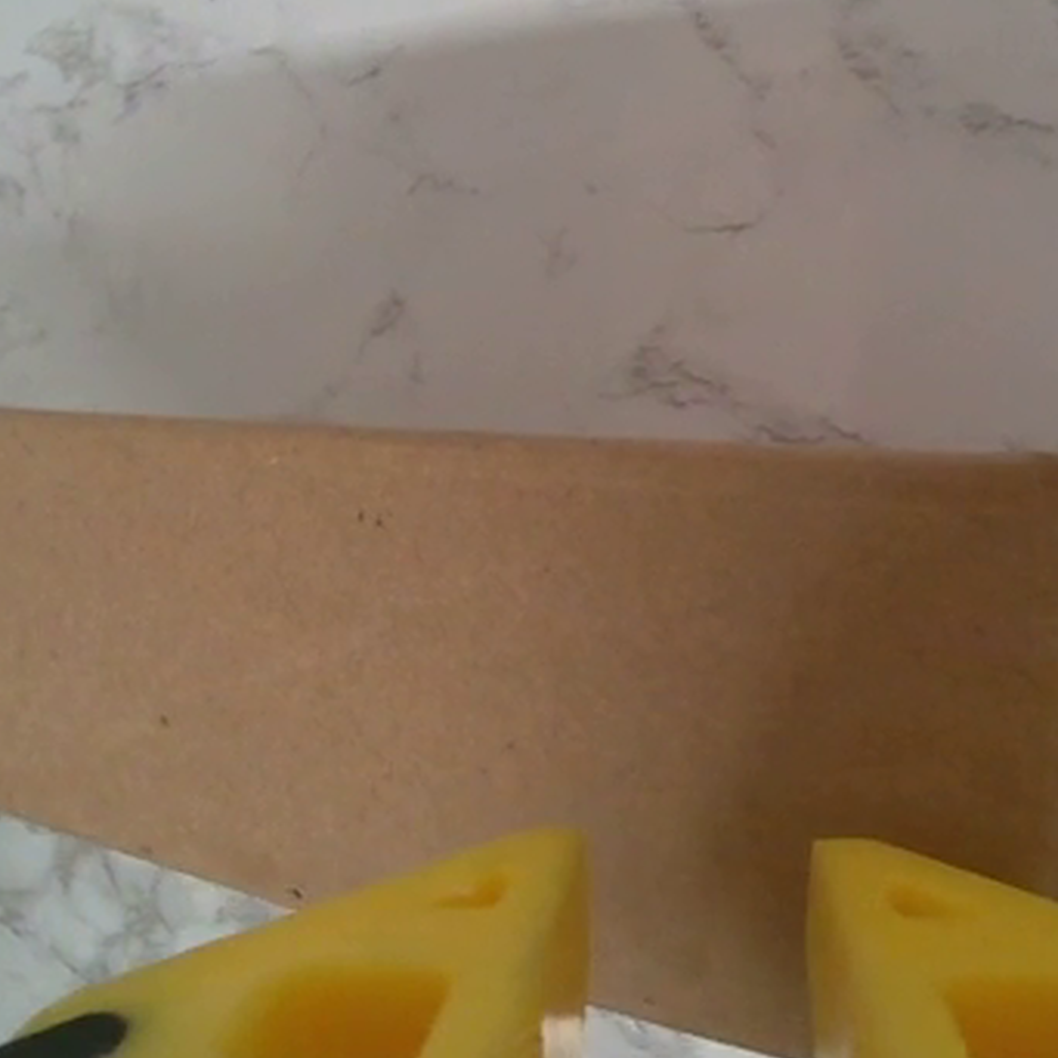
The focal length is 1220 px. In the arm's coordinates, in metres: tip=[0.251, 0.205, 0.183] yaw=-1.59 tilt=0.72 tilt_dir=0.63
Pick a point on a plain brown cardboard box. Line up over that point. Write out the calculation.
Plain brown cardboard box: at (750, 617)
Spot straight below the gripper: (791, 851)
Error right in the image ~ -0.003 m
Error up in the image ~ 0.021 m
Image right, in the arm's axes = (cos(yaw), sin(yaw)) = (cos(-1.59), sin(-1.59)) = (-0.019, -1.000)
Image up, in the arm's axes = (-sin(yaw), cos(yaw)) = (1.000, -0.019)
Move = error right * image right + error up * image up = -0.003 * (-0.019, -1.000) + 0.021 * (1.000, -0.019) = (0.021, 0.003) m
Target = tip + move = (0.251, 0.205) + (0.021, 0.003) = (0.272, 0.208) m
Distance to move = sqrt(0.021**2 + 0.003**2) = 0.021 m
Lined up before moving (within 0.02 m)? 0.021 >= 0.02, so no
